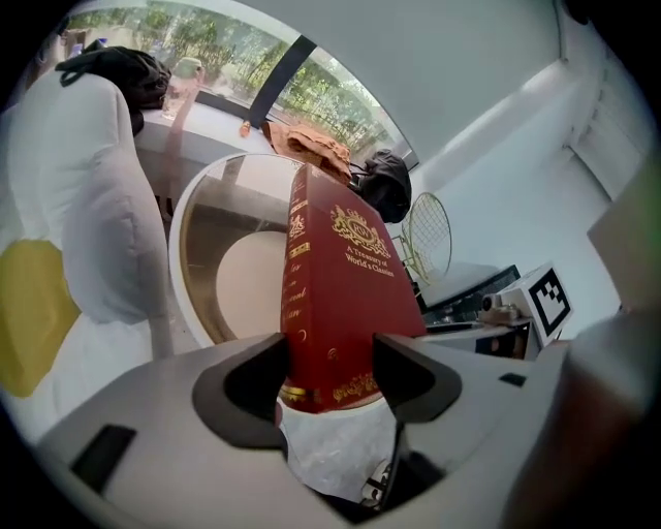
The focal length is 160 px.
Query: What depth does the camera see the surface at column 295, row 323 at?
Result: 8.9 cm.
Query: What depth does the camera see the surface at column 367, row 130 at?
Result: 87.8 cm.
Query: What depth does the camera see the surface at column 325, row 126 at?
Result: 82.4 cm.
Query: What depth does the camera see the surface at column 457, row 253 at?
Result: 115.2 cm.
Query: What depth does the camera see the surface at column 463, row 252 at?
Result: 113.4 cm.
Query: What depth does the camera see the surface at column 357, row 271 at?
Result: 12.1 cm.
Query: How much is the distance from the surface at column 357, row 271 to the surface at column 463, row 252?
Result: 152.4 cm.
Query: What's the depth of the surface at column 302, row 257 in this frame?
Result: 10.5 cm.
